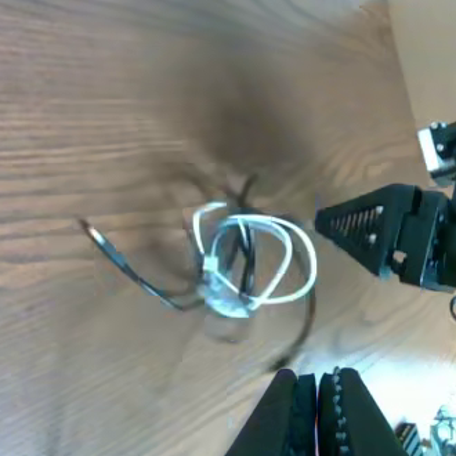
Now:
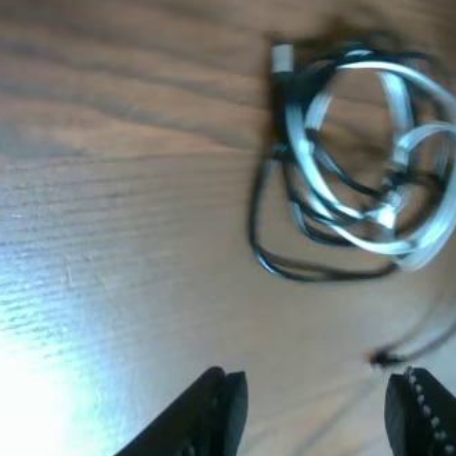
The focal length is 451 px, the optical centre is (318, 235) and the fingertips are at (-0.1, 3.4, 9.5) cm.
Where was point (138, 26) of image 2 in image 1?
[18, 209]
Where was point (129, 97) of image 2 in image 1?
[23, 249]
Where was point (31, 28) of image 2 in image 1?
out of view
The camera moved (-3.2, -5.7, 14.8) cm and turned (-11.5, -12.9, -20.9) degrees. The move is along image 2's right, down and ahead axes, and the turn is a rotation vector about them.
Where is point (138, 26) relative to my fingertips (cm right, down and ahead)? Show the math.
Same point in image 1: (18, 209)
Lens distortion: small
Without the rotation = (18, 209) rotated by (11.5, 12.9, 20.9) degrees = (176, 42)
Shift in x = 176 − 138 = 38 px
Pixels from centre = 176 − 318 = -142 px
Depth = (focal length × move right − pixels from centre × move ahead) ÷ shift = (451 × (-3.2) − (-142) × 14.8) ÷ 38 = (-1443.2 − (-2101.6)) ÷ 38 = 658.4 ÷ 38 = 17.3 cm
Right of the camera = (x − centre x) × depth ÷ focal length = (138 − 318) × 17.3 ÷ 451 = -6.9 cm
Down from the camera = (y − centre y) × depth ÷ focal length = (26 − 235) × 17.3 ÷ 451 = -8.0 cm
Offset = (right, down, depth) − fingertips = (-6.9, -8.0, 17.3) − (-0.1, 3.4, 9.5) = (-6.8, -11.4, 7.8) cm
Between the fingers? no
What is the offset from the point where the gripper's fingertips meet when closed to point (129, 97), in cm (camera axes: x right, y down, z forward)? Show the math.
Same point in image 1: (23, 249)
Lens distortion: small
Without the rotation = (23, 249) rotated by (11.5, 12.9, 20.9) degrees = (171, 81)
Shift in x = 171 − 129 = 42 px
Pixels from centre = 171 − 318 = -147 px
Depth = (focal length × move right − pixels from centre × move ahead) ÷ shift = (451 × (-3.2) − (-147) × 14.8) ÷ 42 = (-1443.2 − (-2175.6)) ÷ 42 = 732.4 ÷ 42 = 17.4 cm
Right of the camera = (x − centre x) × depth ÷ focal length = (129 − 318) × 17.4 ÷ 451 = -7.3 cm
Down from the camera = (y − centre y) × depth ÷ focal length = (97 − 235) × 17.4 ÷ 451 = -5.3 cm
Offset = (right, down, depth) − fingertips = (-7.3, -5.3, 17.4) − (-0.1, 3.4, 9.5) = (-7.2, -8.7, 7.9) cm
Between the fingers? no
